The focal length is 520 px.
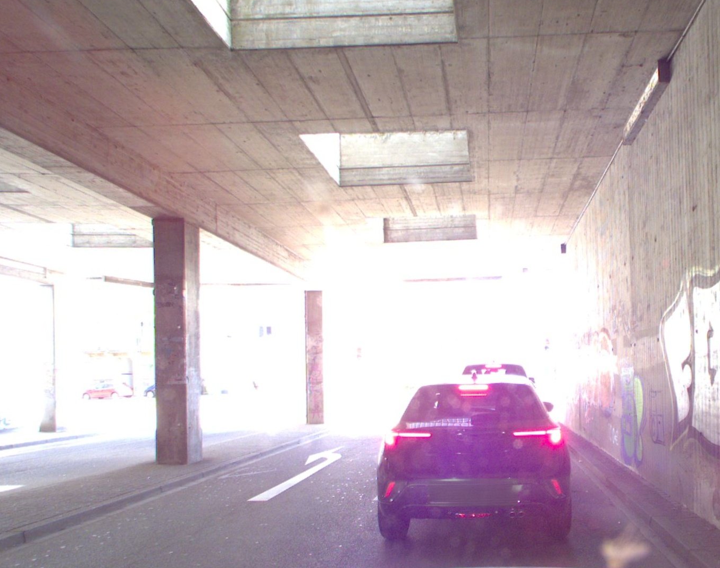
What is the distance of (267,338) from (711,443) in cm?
4922

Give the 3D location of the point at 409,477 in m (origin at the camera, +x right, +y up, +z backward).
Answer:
(0.42, -1.61, -4.21)

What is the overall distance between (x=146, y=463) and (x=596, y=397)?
805 centimetres

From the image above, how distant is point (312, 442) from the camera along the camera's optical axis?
1207cm

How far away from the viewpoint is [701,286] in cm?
442

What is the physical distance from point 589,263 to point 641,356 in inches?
150

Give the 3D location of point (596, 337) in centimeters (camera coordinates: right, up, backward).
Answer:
(451, -93, -912)

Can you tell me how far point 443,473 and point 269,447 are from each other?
755cm

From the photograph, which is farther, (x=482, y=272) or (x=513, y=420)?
(x=482, y=272)

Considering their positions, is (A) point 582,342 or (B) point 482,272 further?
(B) point 482,272

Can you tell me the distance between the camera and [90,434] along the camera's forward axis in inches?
699

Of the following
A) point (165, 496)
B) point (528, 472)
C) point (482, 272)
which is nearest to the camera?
point (528, 472)

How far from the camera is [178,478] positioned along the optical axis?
26.1ft

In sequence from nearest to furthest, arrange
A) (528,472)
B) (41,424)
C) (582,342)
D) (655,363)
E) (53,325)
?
(528,472), (655,363), (582,342), (53,325), (41,424)

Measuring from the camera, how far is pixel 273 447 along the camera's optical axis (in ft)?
36.3

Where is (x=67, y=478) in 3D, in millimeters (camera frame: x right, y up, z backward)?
(-4374, -3074, -9083)

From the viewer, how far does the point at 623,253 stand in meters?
7.20

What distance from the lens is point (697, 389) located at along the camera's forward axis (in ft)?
14.2

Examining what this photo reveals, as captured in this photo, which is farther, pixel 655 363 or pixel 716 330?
pixel 655 363

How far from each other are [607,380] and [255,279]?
12.9 meters

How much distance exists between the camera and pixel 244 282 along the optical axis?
63.4 ft

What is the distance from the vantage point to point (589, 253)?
32.1 feet

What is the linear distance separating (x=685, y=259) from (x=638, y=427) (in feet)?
8.76
